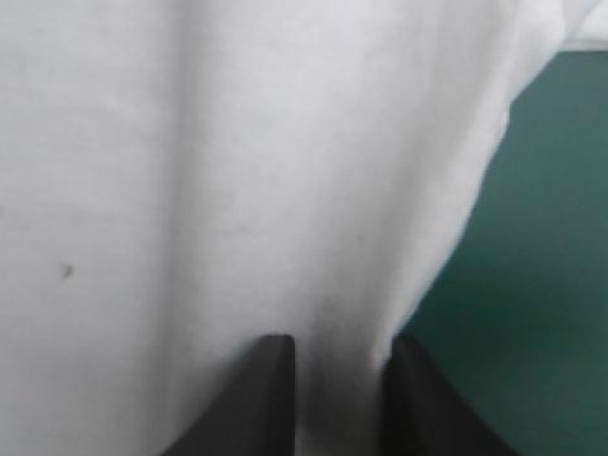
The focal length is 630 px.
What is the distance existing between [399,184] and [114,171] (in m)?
0.052

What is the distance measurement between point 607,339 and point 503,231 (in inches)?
1.16

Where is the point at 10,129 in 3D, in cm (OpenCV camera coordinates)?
(-5.2, -1.8, 11.6)

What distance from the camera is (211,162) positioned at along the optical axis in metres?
0.115

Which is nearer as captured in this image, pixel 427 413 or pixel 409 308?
pixel 427 413

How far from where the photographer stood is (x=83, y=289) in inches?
4.74

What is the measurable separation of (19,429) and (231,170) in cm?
6.4

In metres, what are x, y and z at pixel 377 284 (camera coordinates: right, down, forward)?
(0.014, 0.011, 0.120)

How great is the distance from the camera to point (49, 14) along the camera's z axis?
0.113m

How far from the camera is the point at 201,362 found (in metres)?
0.123

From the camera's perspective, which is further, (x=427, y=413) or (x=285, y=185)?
(x=285, y=185)

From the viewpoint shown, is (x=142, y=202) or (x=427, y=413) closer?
(x=427, y=413)

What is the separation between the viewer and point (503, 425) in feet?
0.408

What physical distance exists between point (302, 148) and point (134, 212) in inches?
1.31

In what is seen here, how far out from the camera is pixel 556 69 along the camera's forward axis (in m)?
0.113

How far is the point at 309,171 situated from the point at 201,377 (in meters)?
0.045

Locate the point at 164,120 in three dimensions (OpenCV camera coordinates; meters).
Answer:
(-0.025, -0.019, 0.115)

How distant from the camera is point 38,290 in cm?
12.0

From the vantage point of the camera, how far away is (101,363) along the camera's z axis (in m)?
0.123

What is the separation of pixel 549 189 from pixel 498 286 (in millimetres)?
20

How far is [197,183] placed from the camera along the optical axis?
11.6 cm
